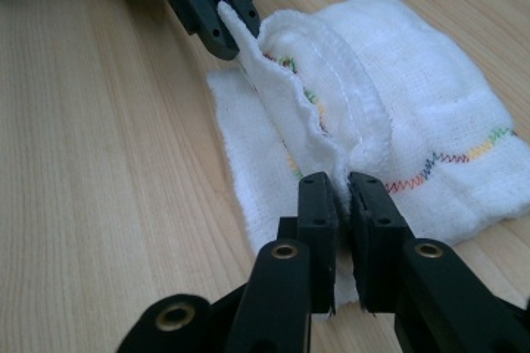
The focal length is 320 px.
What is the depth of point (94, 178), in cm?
15.5
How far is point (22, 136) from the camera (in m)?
0.17
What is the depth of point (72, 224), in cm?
14.4
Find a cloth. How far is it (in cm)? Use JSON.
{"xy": [357, 93], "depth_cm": 11.6}
